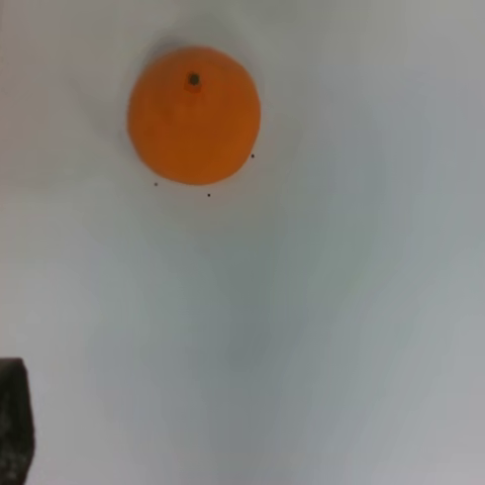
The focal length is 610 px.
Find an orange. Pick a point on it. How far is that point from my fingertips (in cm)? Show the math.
Where the fingertips would meet: at (264, 402), depth ≈ 12.0 cm
Orange: at (194, 113), depth ≈ 33.2 cm
Forward = object depth - fingertip depth = 33.2 - 12.0 = 21.2 cm
Right of the fingertips ≈ -3.0 cm
Down from the fingertips ≈ -10.3 cm
Total distance = √(forward² + right² + down²) = √(21.2² + (-3.0)² + (-10.3)²) = 23.8 cm
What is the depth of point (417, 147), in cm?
39.9
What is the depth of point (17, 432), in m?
0.113
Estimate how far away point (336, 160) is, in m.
0.400
